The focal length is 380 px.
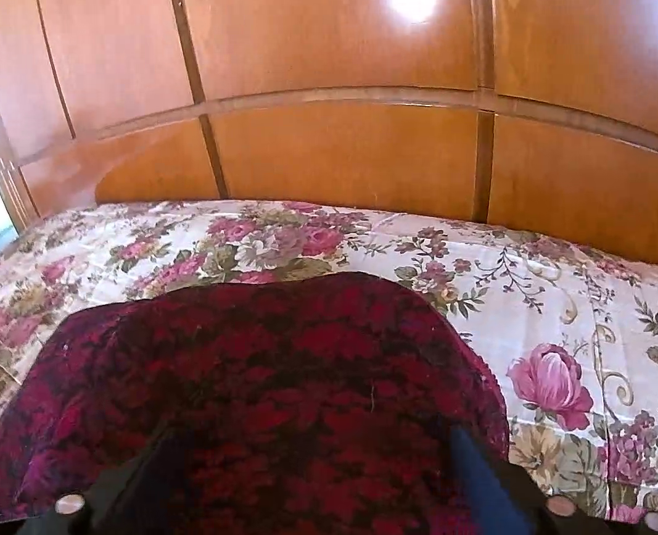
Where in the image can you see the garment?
[264,361]

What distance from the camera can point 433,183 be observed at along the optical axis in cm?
44.5

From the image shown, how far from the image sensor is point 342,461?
3.74 inches

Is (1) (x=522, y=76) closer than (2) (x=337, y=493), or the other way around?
(2) (x=337, y=493)

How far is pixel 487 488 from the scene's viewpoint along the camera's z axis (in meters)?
0.077

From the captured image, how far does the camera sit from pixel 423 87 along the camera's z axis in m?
0.383

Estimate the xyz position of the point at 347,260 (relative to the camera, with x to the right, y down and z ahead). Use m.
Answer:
(0.017, -0.007, 0.350)

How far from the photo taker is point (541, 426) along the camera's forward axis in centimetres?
19.1

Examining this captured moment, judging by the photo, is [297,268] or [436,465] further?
[297,268]

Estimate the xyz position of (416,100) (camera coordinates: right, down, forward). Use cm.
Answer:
(9.9, -19.3, 39.5)

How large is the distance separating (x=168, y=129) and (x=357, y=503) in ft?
2.009

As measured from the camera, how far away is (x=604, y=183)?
13.48 inches

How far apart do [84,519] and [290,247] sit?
0.333 m

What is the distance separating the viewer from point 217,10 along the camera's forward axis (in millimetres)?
405

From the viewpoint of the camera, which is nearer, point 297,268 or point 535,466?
point 535,466

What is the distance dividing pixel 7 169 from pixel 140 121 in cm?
71.0

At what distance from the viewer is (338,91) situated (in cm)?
42.6

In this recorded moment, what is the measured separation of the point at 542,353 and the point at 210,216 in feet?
1.330
